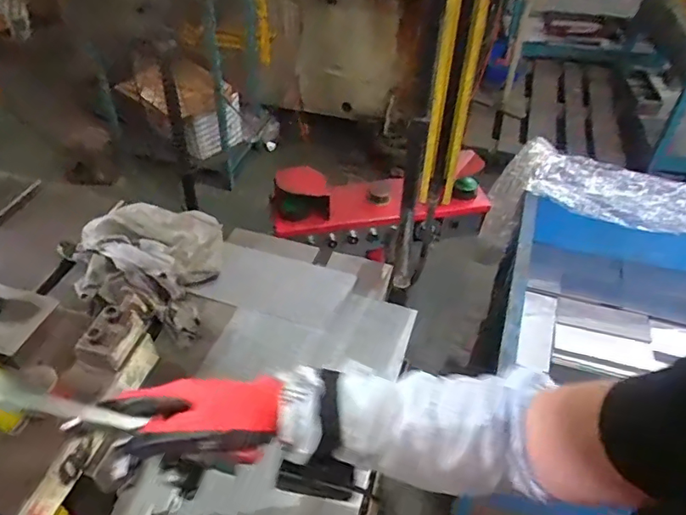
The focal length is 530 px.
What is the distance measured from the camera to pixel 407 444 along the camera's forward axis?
0.416 meters

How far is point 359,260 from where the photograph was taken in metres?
0.890

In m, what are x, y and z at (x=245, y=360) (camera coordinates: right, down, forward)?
(-0.133, 0.141, 0.724)

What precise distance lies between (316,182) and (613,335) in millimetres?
999

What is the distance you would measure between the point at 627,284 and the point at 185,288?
57.13 inches

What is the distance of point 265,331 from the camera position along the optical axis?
0.767m

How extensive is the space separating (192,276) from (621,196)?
1356mm

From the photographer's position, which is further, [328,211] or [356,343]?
[328,211]

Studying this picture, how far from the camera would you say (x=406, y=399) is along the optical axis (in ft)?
1.401

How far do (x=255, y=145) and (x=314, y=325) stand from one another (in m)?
2.261

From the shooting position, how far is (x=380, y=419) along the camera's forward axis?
1.373ft

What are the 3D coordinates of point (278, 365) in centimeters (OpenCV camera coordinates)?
(-8.9, 14.8, 72.9)

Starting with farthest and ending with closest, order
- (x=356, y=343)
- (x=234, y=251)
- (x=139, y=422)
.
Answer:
(x=234, y=251) > (x=356, y=343) > (x=139, y=422)

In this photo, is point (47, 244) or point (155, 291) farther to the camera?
point (47, 244)

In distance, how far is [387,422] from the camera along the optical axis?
417mm

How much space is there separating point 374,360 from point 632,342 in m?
1.152

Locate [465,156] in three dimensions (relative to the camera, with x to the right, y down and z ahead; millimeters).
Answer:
(310, -255, 1340)

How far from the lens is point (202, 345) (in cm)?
74.8

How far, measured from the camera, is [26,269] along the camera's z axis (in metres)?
1.006

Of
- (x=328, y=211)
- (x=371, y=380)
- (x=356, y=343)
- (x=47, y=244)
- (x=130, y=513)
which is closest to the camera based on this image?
(x=371, y=380)

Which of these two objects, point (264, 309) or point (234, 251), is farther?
point (234, 251)

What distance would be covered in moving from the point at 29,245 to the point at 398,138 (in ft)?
6.743

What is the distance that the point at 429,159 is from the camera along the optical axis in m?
0.831
